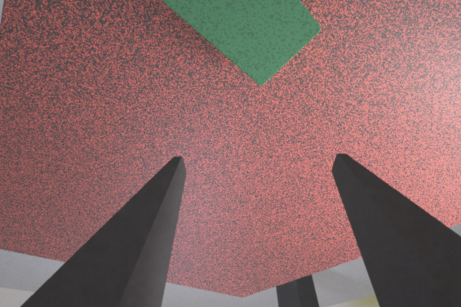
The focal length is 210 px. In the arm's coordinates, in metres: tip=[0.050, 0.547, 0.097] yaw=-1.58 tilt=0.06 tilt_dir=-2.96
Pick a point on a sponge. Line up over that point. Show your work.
Sponge: at (240, 5)
Where the gripper would land: (247, 63)
Offset right in the image ≈ -0.008 m
Offset up in the image ≈ 0.058 m
Image right, in the arm's axes = (cos(yaw), sin(yaw)) = (cos(-1.58), sin(-1.58)) = (-0.009, -1.000)
Image up, in the arm's axes = (-sin(yaw), cos(yaw)) = (1.000, -0.009)
Move = offset right × image right + offset up × image up = -0.008 × (-0.009, -1.000) + 0.058 × (1.000, -0.009) = (0.058, 0.007) m
Goal = tip + move = (0.050, 0.547) + (0.058, 0.007) = (0.108, 0.554) m
Length of the move = √(0.058² + 0.007²) = 0.058 m
Lined up before moving (within 0.02 m)? 0.058 ≥ 0.02, so no
